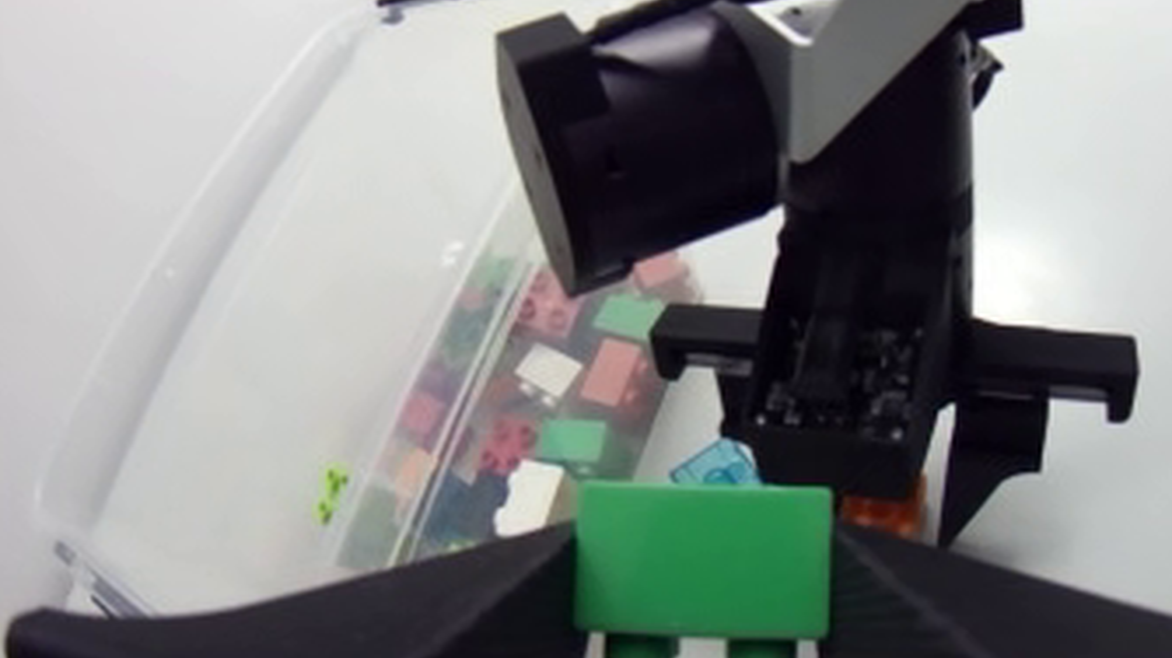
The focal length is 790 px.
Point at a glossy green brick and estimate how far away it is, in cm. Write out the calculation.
Position in the image: (704, 561)
Edge pixels: (701, 634), (704, 484)
Size in the image = sqrt((704 - 701)^2 + (634 - 484)^2) = 150 px
Actual size ≈ 1.9 cm
Distance from the camera = focal length * actual size / size in the image = 790 * 1.9 / 150 = 10.0 cm
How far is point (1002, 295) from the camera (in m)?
0.36
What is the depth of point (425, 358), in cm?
19.3
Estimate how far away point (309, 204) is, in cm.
34.3
